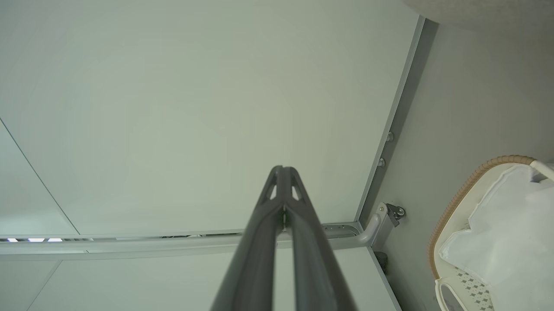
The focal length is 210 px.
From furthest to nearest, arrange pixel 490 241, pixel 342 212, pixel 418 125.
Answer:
pixel 342 212, pixel 418 125, pixel 490 241

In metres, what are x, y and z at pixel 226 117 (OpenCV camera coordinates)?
(-0.147, -0.113, 0.631)

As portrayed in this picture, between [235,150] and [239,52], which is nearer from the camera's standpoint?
[239,52]

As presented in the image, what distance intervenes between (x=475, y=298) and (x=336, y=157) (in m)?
0.48

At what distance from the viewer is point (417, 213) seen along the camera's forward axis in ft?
2.18

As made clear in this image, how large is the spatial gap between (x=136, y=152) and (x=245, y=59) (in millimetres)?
435

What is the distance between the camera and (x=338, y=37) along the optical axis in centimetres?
54.1

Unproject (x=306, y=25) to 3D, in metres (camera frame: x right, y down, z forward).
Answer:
(0.075, -0.323, 0.522)

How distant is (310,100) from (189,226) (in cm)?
67.1

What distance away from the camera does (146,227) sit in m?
0.82

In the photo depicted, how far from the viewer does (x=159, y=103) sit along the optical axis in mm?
582

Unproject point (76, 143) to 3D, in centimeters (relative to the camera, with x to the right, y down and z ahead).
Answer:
(-59.1, -3.4, 60.8)

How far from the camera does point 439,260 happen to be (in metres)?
0.41

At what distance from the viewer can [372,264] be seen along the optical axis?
0.75m

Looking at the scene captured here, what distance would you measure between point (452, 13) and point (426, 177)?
0.52m

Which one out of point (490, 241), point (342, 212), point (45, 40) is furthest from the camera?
point (342, 212)

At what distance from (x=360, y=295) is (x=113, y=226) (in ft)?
3.02

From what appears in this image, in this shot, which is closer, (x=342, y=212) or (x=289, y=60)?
(x=289, y=60)

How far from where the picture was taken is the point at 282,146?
0.70 m

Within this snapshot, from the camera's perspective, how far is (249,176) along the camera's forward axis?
75.6 centimetres

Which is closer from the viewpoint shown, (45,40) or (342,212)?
(45,40)

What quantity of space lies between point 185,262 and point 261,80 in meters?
0.65

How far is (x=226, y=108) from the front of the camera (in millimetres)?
617
